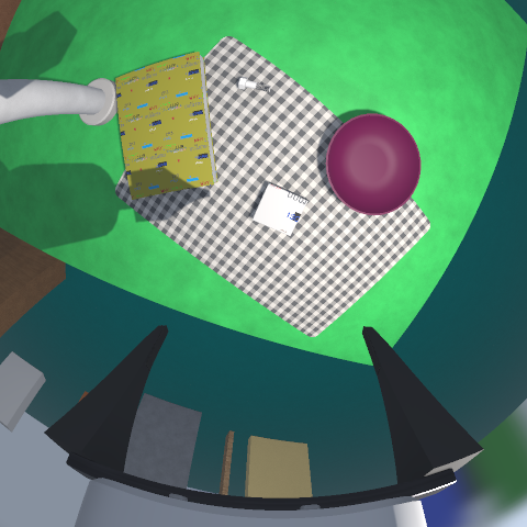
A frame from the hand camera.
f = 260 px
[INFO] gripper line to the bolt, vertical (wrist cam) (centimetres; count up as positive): 18.5
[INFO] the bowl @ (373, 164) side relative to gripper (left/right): right
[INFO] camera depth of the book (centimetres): 33.1
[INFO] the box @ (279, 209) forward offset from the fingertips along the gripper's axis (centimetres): 29.5
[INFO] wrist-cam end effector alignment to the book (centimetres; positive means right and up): [-16.7, 12.8]
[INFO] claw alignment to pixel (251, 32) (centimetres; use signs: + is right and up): [-3.7, 29.0]
